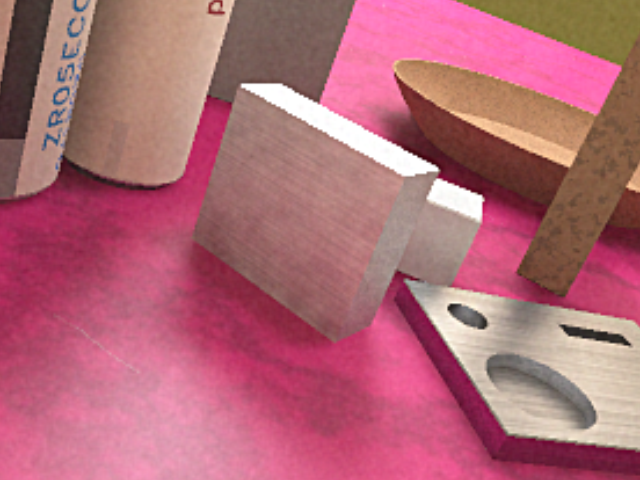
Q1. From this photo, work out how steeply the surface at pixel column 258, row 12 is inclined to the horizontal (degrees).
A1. 90

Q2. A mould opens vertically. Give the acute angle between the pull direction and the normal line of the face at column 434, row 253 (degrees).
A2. 90

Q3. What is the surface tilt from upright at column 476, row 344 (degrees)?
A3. 90

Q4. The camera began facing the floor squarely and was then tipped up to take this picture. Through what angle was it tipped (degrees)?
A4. 67

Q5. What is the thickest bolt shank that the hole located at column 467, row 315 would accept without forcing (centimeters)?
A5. 1.5

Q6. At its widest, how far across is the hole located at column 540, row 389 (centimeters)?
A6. 3.6

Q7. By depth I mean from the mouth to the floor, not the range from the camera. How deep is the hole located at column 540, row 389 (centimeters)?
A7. 0.5

